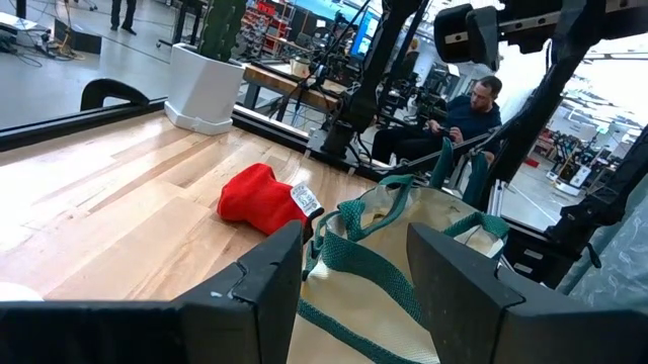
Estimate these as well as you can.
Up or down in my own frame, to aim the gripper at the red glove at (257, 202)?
Shift down.
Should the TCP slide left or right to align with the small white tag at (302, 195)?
The answer is left.
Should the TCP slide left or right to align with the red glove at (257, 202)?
The answer is left.
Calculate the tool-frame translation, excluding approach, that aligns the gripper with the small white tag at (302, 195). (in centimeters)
Go 4 centimeters left and 9 centimeters down.
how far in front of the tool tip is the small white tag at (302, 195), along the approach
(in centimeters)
I'd say 27 centimeters.
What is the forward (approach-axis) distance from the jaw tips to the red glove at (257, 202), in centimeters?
Around 27 centimeters to go.
